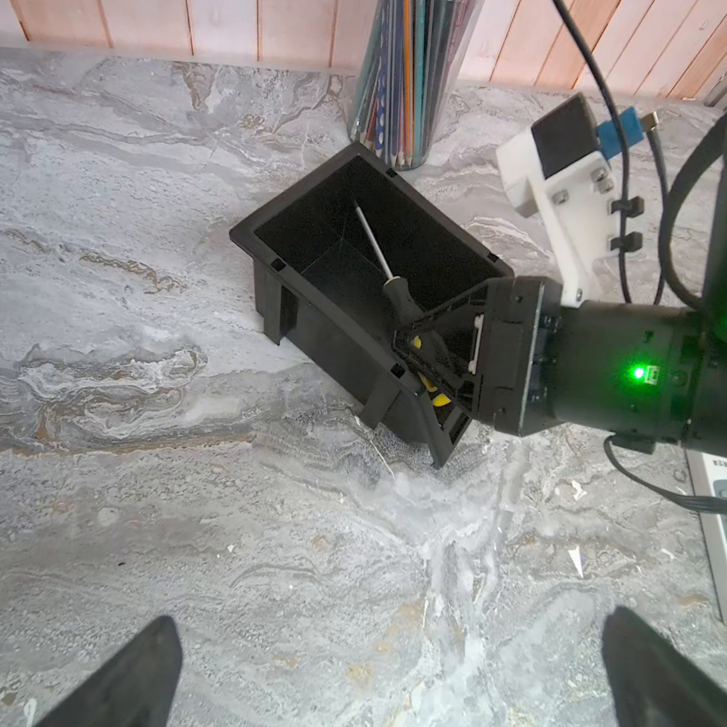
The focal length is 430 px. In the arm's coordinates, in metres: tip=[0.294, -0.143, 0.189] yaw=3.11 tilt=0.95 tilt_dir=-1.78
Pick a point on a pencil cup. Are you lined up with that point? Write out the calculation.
Pencil cup: pixel (407, 80)
Going straight down, the gripper lands at: (316, 624)
Offset right in the picture ≈ 0.039 m
Offset up in the picture ≈ 0.370 m
Picture right, in the arm's axes = (cos(yaw), sin(yaw)) = (cos(3.11), sin(3.11)) = (-1.000, 0.032)
Picture up, in the arm's axes = (-sin(yaw), cos(yaw)) = (-0.032, -1.000)
Move = offset right × picture right + offset up × picture up = 0.039 × (-1.000, 0.032) + 0.370 × (-0.032, -1.000) = (-0.051, -0.369) m
Target = tip + move = (0.294, -0.143) + (-0.051, -0.369) = (0.243, -0.512) m
Distance to move = √((-0.051)² + (-0.369)²) = 0.373 m
Lined up (within 0.02 m)? 0.373 ≥ 0.02, so no
